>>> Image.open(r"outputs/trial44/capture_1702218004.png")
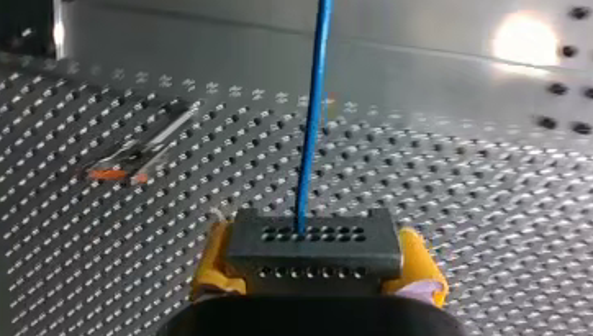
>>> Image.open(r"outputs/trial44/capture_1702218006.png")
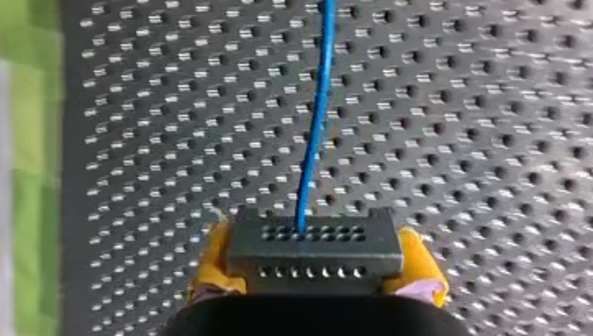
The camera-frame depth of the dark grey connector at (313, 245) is 12 centimetres.
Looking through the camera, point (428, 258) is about 12 centimetres away.
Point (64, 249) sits 39 centimetres from the camera.
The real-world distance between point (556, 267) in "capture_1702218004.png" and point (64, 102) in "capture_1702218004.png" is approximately 47 centimetres.
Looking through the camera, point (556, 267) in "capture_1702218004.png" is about 46 centimetres away.
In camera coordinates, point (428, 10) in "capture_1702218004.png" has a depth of 39 centimetres.
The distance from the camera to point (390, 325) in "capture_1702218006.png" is 8 centimetres.
